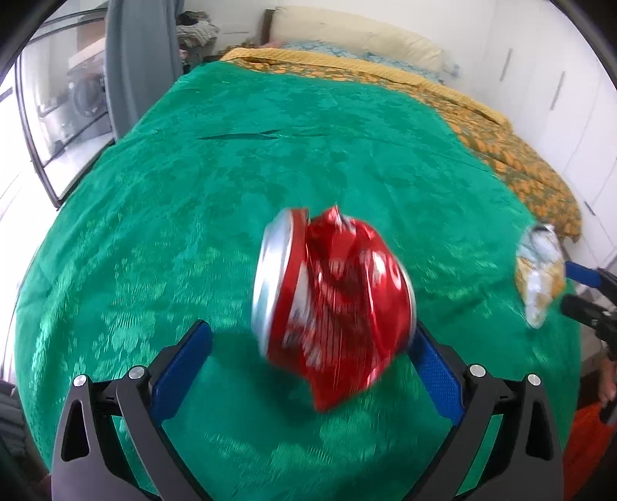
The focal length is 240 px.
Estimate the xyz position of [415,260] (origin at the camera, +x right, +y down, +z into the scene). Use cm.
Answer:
(7.8, 0.2, 15.9)

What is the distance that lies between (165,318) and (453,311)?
0.178m

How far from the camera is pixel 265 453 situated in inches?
3.04

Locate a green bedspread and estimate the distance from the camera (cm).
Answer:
(270, 162), 21.5 cm

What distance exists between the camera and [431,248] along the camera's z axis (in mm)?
170

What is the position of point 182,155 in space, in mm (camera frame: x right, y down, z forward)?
(-134, -108, 211)

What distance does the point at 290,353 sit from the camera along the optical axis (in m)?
0.080

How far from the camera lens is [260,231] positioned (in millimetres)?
158

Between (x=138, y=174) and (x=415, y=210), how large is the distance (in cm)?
27.7

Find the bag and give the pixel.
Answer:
(540, 270)

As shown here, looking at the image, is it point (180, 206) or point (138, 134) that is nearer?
point (180, 206)

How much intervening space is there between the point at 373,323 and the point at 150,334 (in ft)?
0.369

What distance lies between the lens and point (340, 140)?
26.8cm

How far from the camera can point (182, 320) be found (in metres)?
0.111

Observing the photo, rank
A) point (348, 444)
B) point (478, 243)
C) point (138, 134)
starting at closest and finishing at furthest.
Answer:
point (348, 444) < point (478, 243) < point (138, 134)

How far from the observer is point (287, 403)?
9.5cm

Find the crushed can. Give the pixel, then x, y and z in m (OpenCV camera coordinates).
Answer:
[336,305], at (0.010, 0.017, 0.083)

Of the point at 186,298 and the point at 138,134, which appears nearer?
the point at 186,298

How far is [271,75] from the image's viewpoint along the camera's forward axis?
48.5 cm

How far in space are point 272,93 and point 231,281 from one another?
1.376 ft
